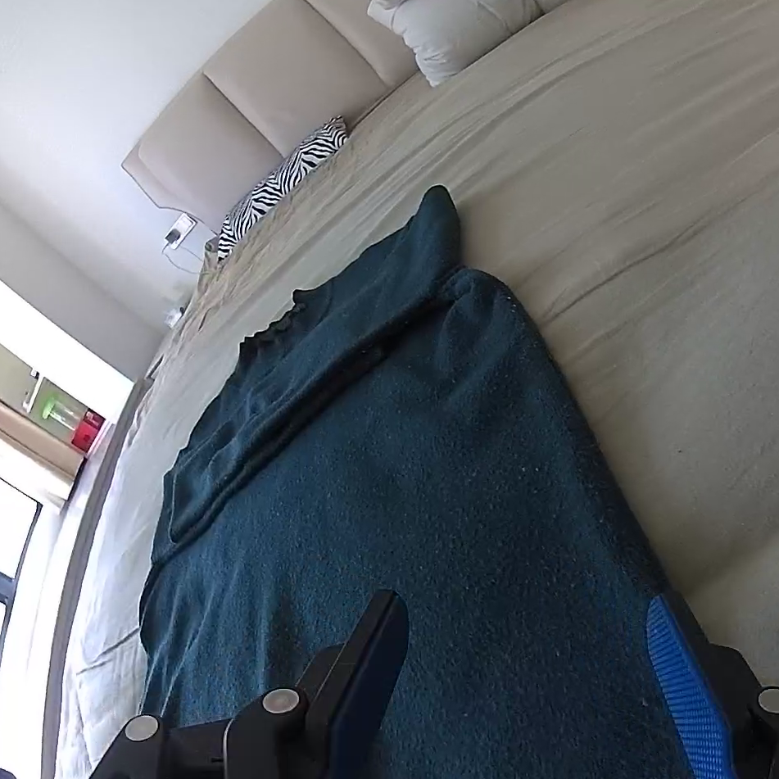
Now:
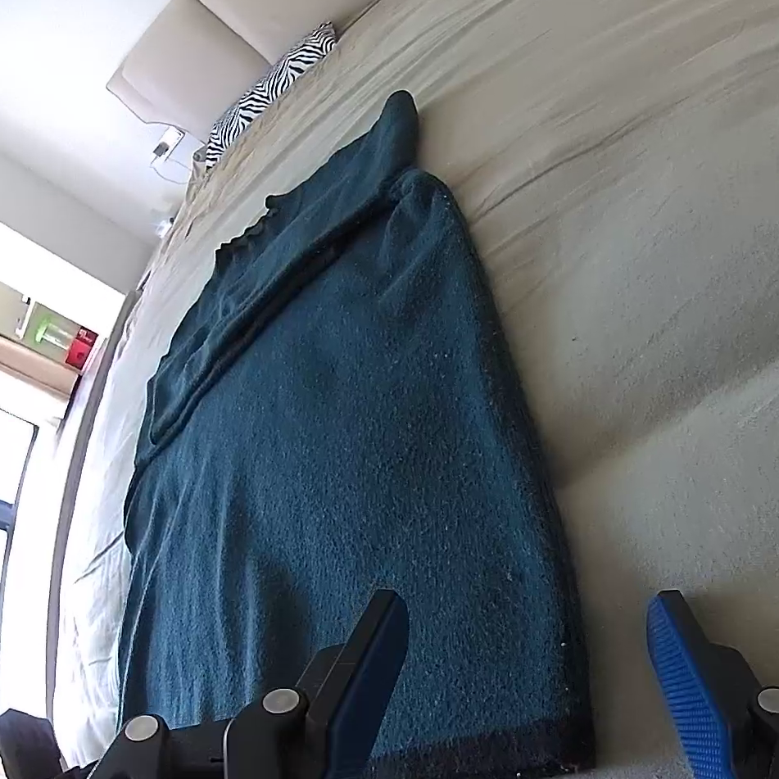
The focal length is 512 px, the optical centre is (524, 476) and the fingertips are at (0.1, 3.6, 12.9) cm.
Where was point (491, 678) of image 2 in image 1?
out of view
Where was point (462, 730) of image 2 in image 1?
out of view
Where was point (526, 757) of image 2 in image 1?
out of view
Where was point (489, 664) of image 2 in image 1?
out of view
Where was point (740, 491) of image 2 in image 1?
out of view
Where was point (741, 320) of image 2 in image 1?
out of view
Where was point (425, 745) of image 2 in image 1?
out of view
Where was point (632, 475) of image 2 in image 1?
[762, 586]
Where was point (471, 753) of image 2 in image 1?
out of view
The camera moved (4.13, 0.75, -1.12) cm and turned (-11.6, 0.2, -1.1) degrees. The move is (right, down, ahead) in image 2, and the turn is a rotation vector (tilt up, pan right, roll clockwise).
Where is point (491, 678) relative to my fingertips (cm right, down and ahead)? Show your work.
Match in image 1: out of view, so can't triangulate
Estimated depth ≈ 15.8 cm
Right of the camera ≈ -1.1 cm
Down from the camera ≈ 6.6 cm
Offset = (right, down, depth) - fingertips = (-1.1, 6.6, 15.8) - (0.1, 3.6, 12.9) = (-1.2, 3.0, 2.9) cm
If I closed now, would that point be between the fingertips? no
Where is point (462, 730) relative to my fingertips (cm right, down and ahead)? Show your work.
Match in image 1: out of view, so can't triangulate
Estimated depth ≈ 15.6 cm
Right of the camera ≈ -2.1 cm
Down from the camera ≈ 8.5 cm
Offset = (right, down, depth) - fingertips = (-2.1, 8.5, 15.6) - (0.1, 3.6, 12.9) = (-2.2, 4.9, 2.7) cm
If I closed now, would that point be between the fingertips? no
